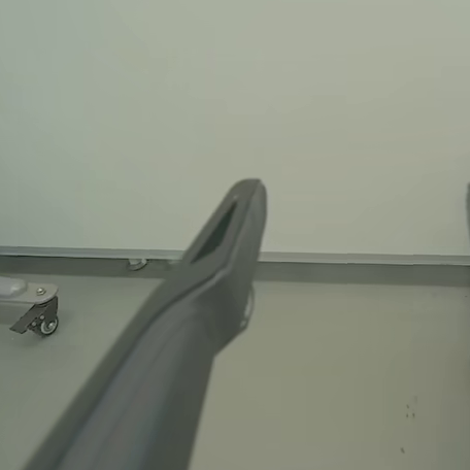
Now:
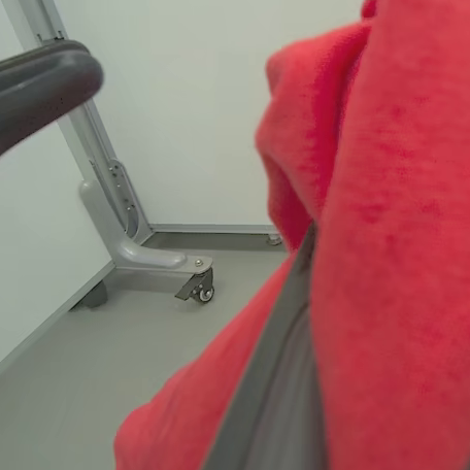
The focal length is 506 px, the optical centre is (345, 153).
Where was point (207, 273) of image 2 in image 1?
[50, 303]
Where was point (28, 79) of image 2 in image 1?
moved
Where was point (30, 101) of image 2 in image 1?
moved
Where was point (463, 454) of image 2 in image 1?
moved
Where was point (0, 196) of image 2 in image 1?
out of view
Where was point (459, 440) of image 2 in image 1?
moved
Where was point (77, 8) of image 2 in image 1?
out of view
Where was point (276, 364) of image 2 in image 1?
on the gripper
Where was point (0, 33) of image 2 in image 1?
out of view
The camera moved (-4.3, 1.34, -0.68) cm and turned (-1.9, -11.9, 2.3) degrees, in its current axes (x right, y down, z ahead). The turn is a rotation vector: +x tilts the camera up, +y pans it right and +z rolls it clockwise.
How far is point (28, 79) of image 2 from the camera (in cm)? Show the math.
Match in image 1: it moved, so can't triangulate
Estimated depth ≈ 11.1 cm
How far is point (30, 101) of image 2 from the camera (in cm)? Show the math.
Match in image 1: it moved, so can't triangulate
Estimated depth ≈ 11.1 cm
